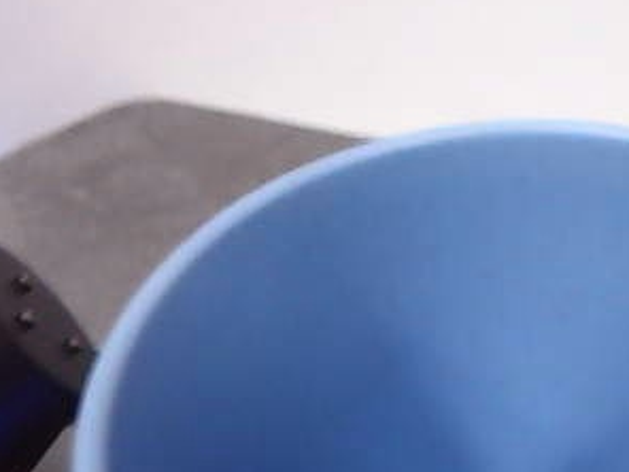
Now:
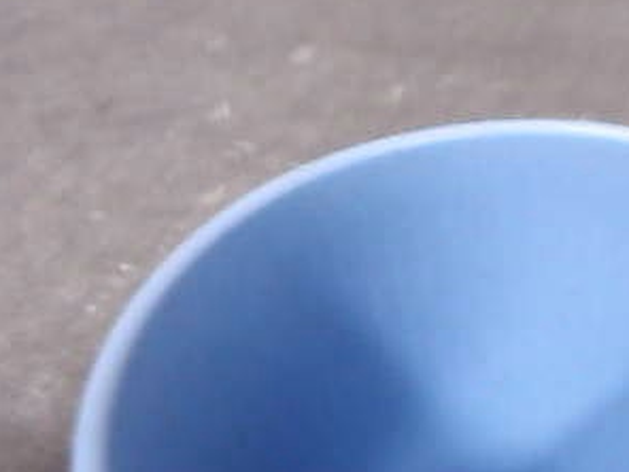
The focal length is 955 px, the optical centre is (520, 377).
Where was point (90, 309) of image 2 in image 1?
hidden
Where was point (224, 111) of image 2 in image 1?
hidden
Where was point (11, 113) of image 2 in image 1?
[148, 272]
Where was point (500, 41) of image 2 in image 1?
hidden
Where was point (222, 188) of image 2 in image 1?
hidden
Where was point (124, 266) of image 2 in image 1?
hidden
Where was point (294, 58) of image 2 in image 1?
hidden
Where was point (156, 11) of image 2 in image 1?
hidden
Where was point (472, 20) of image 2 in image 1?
hidden
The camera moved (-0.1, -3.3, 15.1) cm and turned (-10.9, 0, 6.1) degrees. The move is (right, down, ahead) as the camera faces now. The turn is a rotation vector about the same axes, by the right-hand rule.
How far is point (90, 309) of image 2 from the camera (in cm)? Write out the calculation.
Same point in image 1: hidden, so can't triangulate
Estimated depth ≈ 45.6 cm
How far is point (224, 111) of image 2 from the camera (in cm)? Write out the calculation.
Same point in image 1: hidden, so can't triangulate
Estimated depth ≈ 56.5 cm
